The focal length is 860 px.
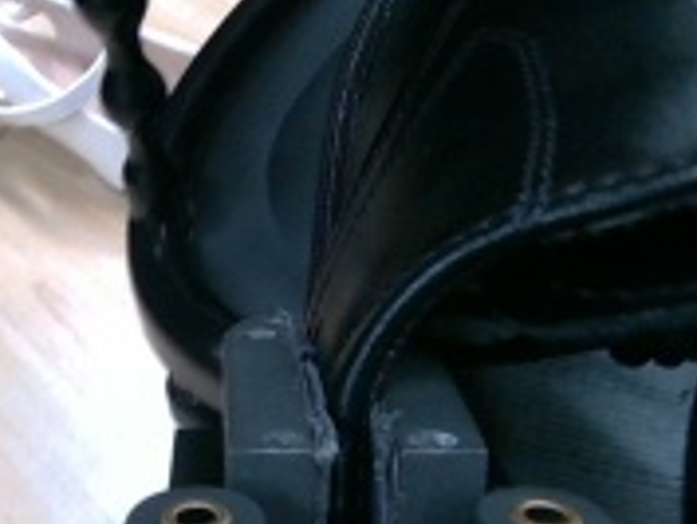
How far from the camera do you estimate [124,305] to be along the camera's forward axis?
0.34 m

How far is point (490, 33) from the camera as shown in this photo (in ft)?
0.39

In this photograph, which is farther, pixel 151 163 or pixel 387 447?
pixel 151 163

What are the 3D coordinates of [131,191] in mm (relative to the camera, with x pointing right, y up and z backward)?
(-59, 19, -228)

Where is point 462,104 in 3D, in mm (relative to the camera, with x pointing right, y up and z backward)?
(14, 19, -110)

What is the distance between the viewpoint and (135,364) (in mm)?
326

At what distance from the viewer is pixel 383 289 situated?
9.5 cm

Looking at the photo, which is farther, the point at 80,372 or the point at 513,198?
the point at 80,372

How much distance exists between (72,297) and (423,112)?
25.9 centimetres

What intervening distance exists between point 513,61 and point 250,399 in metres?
0.05

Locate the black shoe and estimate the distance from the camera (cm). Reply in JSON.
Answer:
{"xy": [679, 120], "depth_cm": 9.3}

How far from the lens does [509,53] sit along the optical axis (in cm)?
11.1

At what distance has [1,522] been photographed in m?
0.28

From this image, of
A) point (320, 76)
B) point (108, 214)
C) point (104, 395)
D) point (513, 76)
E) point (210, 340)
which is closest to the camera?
point (513, 76)

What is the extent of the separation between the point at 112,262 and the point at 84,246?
16 mm

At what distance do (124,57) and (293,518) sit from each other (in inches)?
5.56

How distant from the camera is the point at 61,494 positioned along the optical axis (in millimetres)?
291

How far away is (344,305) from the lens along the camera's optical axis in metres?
0.11
